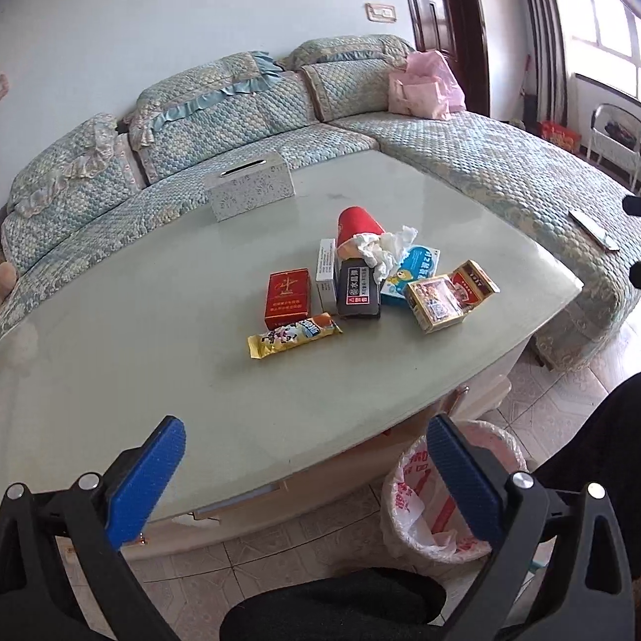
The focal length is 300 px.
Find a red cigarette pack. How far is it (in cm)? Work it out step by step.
Position in the image: (288, 303)
Edges: (267, 299), (310, 298)
Span in the image = sqrt((310 - 267)^2 + (299 - 298)^2) = 43 px
Real span: about 5.8 cm
Distance = focal length * real span / span in the image = 300 * 5.8 / 43 = 40.5 cm
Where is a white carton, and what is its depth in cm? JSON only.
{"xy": [260, 181], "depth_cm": 58.6}
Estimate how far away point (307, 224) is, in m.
0.543
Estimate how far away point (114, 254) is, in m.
0.682
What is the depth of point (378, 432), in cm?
29.0
